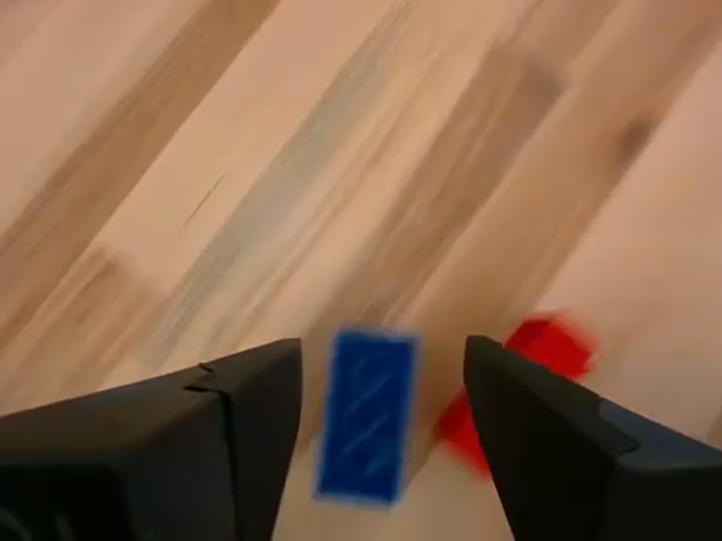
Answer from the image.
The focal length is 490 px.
What distance along the pointing axis separates the jaws from the blue block at x=366, y=414 in millimeters? -> 66 millimetres along the approach axis.
In the tool frame, where vertically is the blue block at x=366, y=414 compared with the gripper's line of pointing in millimeters? -> 62 millimetres down in the tool frame.
